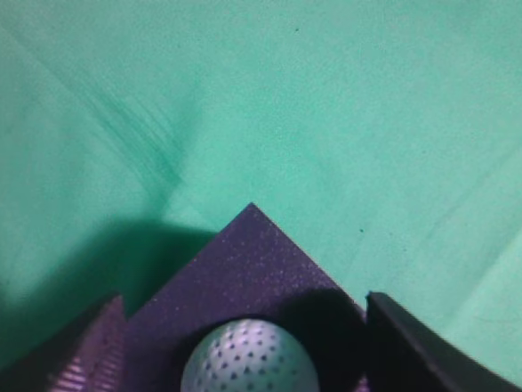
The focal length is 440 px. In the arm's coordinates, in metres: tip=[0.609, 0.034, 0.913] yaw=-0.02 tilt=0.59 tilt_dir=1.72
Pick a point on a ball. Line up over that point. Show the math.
Ball: at (251, 374)
Where the gripper would land: (247, 285)
Gap right in the image ~ 0.002 m
Gap up in the image ~ -0.022 m
Image right, in the arm's axes = (cos(yaw), sin(yaw)) = (cos(-0.02), sin(-0.02)) = (1.000, -0.020)
Image up, in the arm's axes = (-sin(yaw), cos(yaw)) = (0.020, 1.000)
Move = gap right * image right + gap up * image up = 0.002 * (1.000, -0.020) + (-0.022) * (0.020, 1.000) = (0.002, -0.022) m
Goal = tip + move = (0.609, 0.034) + (0.002, -0.022) = (0.611, 0.012) m
Length of the move = sqrt(0.002**2 + (-0.022)**2) = 0.022 m
Lined up before moving (within 0.02 m)? 0.022 >= 0.02, so no
